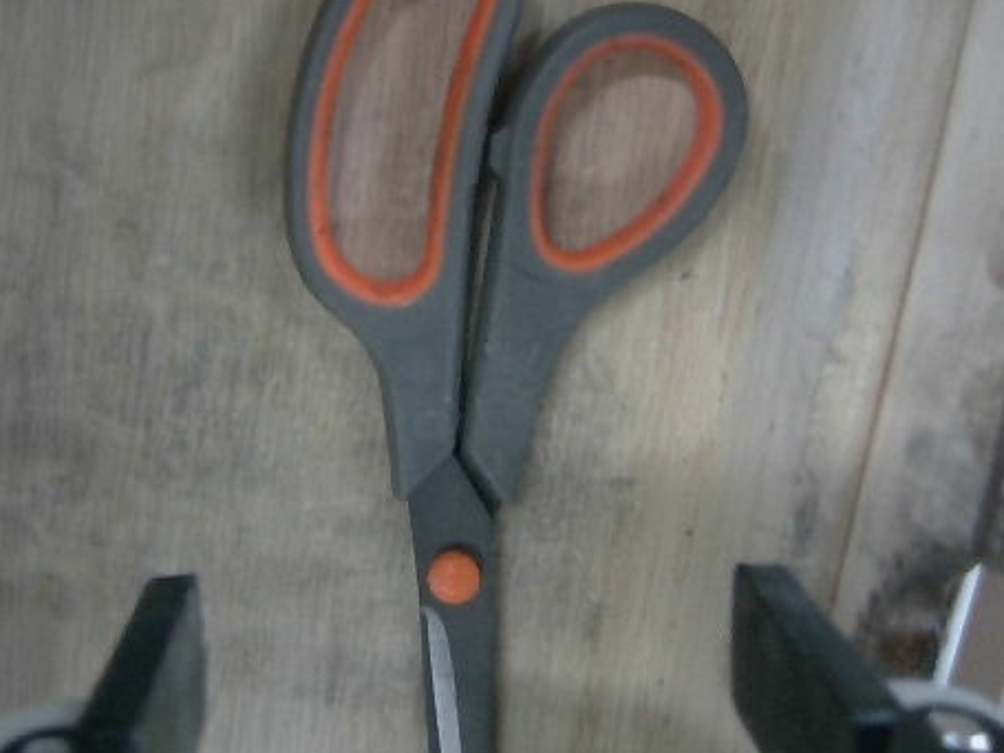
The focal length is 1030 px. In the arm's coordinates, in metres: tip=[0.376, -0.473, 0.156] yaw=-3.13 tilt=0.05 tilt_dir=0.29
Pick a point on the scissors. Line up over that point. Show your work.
Scissors: at (466, 334)
Where the gripper would land: (459, 528)
Error right in the image ≈ 0.001 m
Error up in the image ≈ 0.038 m
Image right, in the arm's axes = (cos(yaw), sin(yaw)) = (cos(-3.13), sin(-3.13)) = (-1.000, -0.012)
Image up, in the arm's axes = (-sin(yaw), cos(yaw)) = (0.012, -1.000)
Move = error right * image right + error up * image up = 0.001 * (-1.000, -0.012) + 0.038 * (0.012, -1.000) = (-0.001, -0.038) m
Target = tip + move = (0.376, -0.473) + (-0.001, -0.038) = (0.375, -0.511) m
Length of the move = sqrt((-0.001)^2 + (-0.038)^2) = 0.038 m
Already lined up (within 0.02 m)? 0.038 >= 0.02, so no
